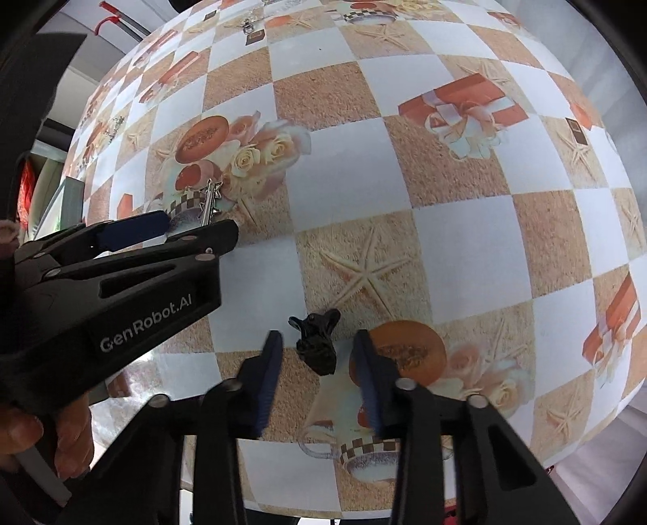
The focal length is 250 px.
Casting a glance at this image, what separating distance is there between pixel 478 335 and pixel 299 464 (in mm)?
134

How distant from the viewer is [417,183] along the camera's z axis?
0.402ft

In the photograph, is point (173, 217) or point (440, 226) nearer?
point (440, 226)

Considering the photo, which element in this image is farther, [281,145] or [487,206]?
[281,145]

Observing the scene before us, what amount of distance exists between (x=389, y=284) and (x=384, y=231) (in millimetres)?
28

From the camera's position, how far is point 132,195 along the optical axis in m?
0.176

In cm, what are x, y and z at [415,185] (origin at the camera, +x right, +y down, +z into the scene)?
(5.4, -5.0, 12.3)

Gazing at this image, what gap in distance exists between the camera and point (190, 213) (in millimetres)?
156

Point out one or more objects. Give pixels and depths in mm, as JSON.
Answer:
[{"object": "small black clip", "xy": [318, 341], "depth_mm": 111}, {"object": "silver hair clip", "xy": [209, 201], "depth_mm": 150}]

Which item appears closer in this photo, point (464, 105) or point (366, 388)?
point (366, 388)

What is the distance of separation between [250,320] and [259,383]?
0.067 meters

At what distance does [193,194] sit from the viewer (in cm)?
15.6

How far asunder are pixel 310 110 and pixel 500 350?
0.613 feet

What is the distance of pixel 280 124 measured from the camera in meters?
0.142

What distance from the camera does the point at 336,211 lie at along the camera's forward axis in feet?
0.434

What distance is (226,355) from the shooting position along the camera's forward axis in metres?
0.145

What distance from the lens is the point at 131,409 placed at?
0.563 feet

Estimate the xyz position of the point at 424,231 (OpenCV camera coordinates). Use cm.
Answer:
(5.6, -2.4, 12.1)
